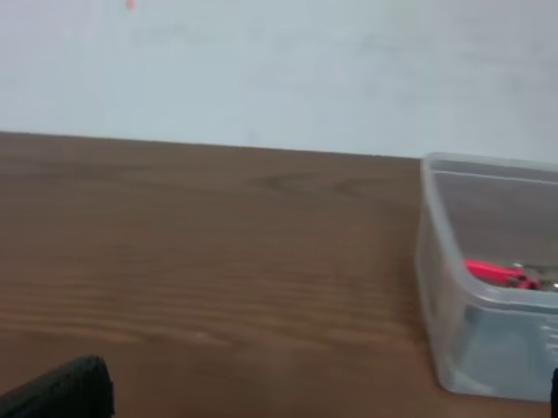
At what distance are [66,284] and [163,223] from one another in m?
0.109

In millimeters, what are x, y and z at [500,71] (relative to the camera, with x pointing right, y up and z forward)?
(271, 169, 531)

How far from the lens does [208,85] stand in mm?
576

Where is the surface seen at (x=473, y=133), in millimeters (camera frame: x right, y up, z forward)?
(256, 100, 572)

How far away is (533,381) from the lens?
10.19 inches

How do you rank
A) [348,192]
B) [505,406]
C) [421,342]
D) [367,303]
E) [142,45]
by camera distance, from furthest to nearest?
[142,45] → [348,192] → [367,303] → [421,342] → [505,406]

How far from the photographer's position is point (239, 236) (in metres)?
0.440

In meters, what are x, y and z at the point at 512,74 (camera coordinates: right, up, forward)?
(0.288, 0.167, 0.531)

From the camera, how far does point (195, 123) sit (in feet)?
1.977

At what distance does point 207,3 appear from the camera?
52.7 centimetres

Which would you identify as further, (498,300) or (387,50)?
(387,50)

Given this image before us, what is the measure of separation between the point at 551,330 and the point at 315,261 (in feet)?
0.697

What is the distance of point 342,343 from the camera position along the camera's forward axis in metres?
0.323

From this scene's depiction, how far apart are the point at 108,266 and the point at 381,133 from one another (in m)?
0.364

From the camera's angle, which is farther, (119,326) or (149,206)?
(149,206)

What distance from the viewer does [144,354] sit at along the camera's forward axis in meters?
0.314

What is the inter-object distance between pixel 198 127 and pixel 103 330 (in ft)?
1.096

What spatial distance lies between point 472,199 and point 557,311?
0.585 ft

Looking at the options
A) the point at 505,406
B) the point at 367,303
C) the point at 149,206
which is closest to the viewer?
the point at 505,406

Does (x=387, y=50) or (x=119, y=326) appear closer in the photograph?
(x=119, y=326)

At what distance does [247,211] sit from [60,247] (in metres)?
0.172

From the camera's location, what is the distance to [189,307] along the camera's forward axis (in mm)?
355

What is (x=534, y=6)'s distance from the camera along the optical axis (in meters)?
0.491
